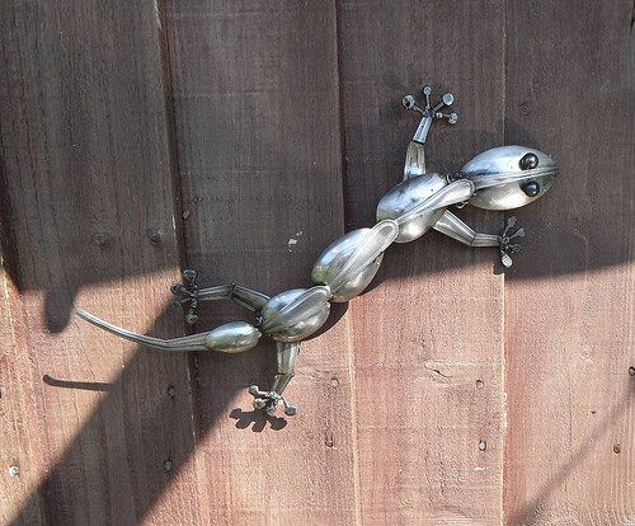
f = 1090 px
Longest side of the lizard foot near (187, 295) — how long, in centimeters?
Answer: 4.1 centimeters
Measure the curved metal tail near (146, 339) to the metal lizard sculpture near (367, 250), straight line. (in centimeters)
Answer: 17.4 centimeters
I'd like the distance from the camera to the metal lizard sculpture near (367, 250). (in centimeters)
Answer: 78.8 centimeters
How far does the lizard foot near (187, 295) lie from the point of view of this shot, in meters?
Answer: 0.821 meters
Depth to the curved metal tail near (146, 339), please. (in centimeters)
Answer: 80.1 centimeters
